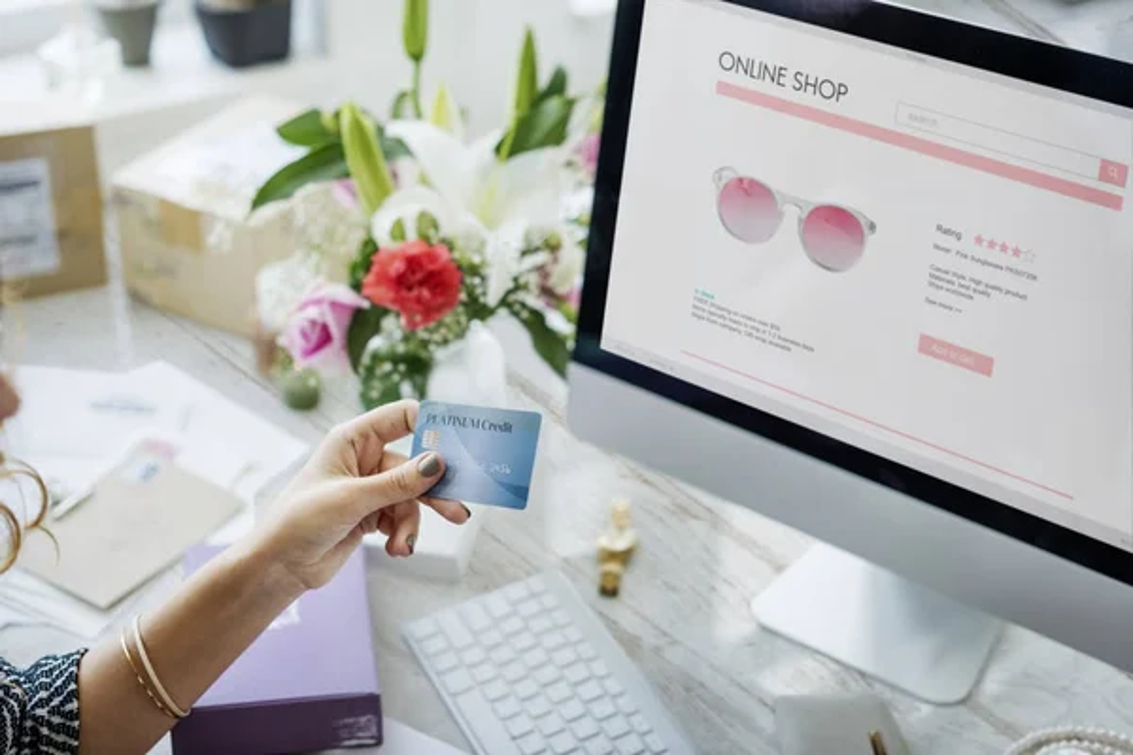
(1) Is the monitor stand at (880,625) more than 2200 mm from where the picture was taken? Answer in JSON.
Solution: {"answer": false}
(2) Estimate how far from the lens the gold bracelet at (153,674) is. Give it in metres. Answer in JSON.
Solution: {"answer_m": 1.377}
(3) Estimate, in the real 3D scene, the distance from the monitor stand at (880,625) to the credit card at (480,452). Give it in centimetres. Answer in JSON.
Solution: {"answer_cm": 37.5}
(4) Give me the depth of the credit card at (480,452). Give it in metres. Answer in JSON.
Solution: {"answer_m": 1.388}
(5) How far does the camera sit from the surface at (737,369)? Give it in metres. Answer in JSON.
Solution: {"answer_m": 1.480}
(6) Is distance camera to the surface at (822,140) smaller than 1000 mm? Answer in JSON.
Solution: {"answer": false}
